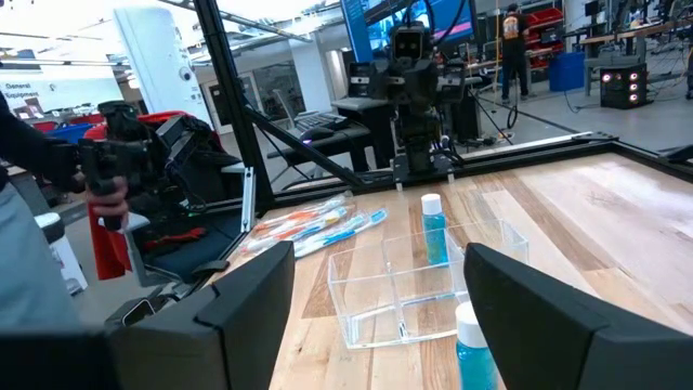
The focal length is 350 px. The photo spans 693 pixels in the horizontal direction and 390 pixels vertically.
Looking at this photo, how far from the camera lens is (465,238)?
493 millimetres

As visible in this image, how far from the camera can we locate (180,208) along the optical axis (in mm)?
859

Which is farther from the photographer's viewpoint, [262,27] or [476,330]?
[262,27]

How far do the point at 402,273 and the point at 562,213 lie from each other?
25.6 centimetres

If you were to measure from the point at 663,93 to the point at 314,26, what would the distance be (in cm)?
452.1

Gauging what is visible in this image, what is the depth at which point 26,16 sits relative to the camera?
424.4 centimetres

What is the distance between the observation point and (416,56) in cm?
55.4

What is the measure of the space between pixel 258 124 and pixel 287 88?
14.865 feet

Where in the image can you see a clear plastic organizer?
(417, 283)

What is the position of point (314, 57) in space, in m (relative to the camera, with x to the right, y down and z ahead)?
(-0.447, -1.942, 4.927)

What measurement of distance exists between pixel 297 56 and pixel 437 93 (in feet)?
15.772

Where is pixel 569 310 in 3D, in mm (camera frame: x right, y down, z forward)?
(41, 21, 64)

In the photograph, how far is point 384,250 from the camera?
0.504 m

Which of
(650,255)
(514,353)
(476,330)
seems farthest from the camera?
(650,255)

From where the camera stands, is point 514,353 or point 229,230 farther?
point 229,230

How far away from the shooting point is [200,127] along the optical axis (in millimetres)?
1706

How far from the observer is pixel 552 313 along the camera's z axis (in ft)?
0.218

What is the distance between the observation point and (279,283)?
0.289ft
